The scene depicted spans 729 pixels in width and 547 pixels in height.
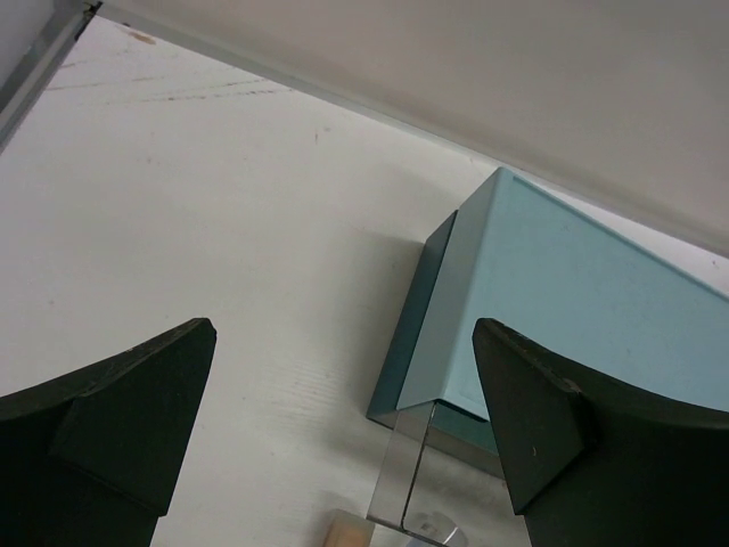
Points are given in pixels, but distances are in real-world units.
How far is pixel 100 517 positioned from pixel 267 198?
0.457 metres

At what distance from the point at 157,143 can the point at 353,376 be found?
33.9 centimetres

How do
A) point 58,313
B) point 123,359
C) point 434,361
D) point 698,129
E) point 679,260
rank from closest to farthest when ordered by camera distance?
point 123,359, point 434,361, point 58,313, point 698,129, point 679,260

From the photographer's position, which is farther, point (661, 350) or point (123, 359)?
point (661, 350)

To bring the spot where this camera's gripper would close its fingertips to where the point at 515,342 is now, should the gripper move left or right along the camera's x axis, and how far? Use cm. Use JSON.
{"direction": "right", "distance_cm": 4.5}

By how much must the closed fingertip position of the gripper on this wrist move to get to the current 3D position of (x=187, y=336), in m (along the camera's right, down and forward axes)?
(-0.045, 0.000, -0.023)

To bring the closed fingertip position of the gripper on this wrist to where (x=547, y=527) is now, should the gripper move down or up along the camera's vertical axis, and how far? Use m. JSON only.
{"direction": "down", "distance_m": 0.037}

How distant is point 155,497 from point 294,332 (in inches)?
14.08

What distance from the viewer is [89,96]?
19.38 inches

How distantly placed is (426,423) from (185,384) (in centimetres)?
22.5

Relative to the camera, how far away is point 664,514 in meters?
0.062

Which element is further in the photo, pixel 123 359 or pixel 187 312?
pixel 187 312

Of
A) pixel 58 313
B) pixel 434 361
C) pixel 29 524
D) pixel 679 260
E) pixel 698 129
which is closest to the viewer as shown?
pixel 29 524

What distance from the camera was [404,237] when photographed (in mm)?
558

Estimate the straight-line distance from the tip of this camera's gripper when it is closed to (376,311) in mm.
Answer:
356

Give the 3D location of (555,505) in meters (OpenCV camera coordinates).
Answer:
(0.038, 0.046, 0.090)

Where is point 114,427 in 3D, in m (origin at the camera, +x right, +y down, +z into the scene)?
(-0.051, 0.030, 0.089)

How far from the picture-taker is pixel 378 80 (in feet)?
1.950

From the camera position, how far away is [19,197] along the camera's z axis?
42.7 cm

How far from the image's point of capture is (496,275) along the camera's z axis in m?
0.368

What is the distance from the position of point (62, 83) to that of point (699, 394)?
71.8cm

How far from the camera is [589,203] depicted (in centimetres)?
71.2

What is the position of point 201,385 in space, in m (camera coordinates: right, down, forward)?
(-0.051, 0.033, 0.137)

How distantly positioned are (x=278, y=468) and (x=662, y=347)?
1.205 ft

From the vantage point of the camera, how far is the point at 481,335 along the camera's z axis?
0.144m

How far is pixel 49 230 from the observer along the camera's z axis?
0.424 meters
